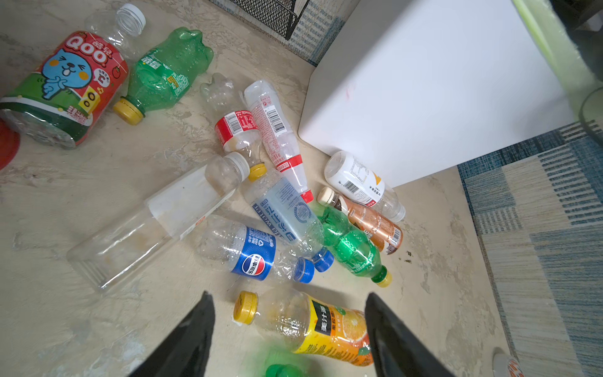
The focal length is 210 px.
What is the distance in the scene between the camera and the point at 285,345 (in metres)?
0.250

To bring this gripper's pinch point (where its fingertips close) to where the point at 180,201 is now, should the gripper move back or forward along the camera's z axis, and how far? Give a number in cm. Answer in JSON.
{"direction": "forward", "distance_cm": 15.0}

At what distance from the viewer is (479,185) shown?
74.0 cm

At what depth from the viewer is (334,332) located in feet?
0.848

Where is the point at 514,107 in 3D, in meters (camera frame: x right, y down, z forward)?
(0.289, -0.091, 0.273)

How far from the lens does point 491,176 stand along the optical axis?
0.716 metres

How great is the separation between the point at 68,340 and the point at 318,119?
0.392 m

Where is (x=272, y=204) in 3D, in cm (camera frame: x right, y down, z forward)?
(-2.8, 2.7, 28.9)

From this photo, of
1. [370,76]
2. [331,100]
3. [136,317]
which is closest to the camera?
[136,317]

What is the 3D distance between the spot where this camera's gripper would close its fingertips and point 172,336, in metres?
0.047

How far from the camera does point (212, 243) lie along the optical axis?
0.232 metres

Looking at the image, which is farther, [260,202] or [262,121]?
[262,121]

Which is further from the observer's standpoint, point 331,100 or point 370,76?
point 331,100

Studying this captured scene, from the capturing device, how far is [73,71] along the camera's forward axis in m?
0.218

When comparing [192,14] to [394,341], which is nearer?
[394,341]

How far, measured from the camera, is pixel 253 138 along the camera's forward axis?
0.306 m

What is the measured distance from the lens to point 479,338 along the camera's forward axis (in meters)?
0.490

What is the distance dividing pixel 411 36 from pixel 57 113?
14.66 inches

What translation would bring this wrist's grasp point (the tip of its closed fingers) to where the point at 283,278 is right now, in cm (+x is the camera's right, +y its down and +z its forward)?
(-1.1, 6.0, 16.6)

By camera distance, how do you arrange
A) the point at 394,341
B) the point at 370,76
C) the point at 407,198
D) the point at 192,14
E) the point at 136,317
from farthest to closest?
1. the point at 407,198
2. the point at 192,14
3. the point at 370,76
4. the point at 136,317
5. the point at 394,341

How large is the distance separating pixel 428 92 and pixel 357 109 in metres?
0.095

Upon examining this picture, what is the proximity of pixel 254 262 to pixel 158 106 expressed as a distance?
0.236 m

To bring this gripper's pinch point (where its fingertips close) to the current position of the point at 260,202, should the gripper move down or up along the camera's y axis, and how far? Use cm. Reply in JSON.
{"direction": "up", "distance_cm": 2.6}

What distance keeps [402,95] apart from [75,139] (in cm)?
39.5

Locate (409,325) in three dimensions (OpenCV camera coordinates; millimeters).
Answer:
(220, 250, 395)

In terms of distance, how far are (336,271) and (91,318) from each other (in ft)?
1.030

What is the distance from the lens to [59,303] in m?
0.200
